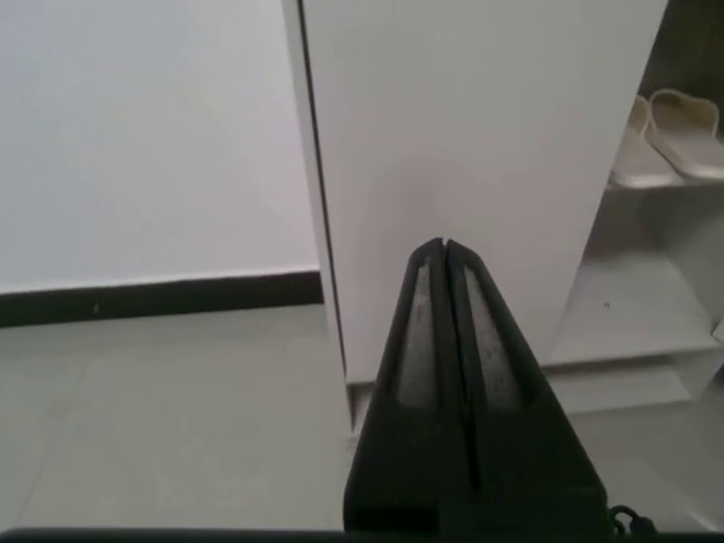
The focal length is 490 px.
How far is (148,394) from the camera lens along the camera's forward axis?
74.8 centimetres

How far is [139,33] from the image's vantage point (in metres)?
0.573

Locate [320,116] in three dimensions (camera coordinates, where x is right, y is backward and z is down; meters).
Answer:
(-0.027, -0.340, -0.105)

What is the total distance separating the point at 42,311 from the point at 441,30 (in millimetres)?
788

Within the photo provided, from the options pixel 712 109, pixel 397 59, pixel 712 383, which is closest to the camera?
pixel 397 59

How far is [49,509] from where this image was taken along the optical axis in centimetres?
64.5

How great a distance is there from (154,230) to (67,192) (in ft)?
0.381

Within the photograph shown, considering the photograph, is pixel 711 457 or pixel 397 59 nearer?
pixel 397 59

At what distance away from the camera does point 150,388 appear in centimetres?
75.4

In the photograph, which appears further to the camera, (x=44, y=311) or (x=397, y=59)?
(x=44, y=311)

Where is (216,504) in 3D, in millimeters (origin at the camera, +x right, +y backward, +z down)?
(-180, -630, 291)

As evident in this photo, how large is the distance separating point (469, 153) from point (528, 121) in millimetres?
49

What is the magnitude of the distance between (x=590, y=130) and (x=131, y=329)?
743mm

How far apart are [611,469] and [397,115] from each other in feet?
1.828

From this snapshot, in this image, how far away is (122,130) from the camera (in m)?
0.646

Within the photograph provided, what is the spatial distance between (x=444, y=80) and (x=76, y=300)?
2.361 ft

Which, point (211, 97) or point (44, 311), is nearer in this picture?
point (211, 97)

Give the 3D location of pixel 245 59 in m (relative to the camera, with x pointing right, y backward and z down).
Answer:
(-0.135, -0.594, -0.248)

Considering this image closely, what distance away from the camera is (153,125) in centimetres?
64.4

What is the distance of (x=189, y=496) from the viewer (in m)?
0.641

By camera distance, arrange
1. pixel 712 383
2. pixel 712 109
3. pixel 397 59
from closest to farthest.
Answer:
pixel 397 59
pixel 712 109
pixel 712 383

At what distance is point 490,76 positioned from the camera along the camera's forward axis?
0.334 meters

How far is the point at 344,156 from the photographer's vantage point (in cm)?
36.3
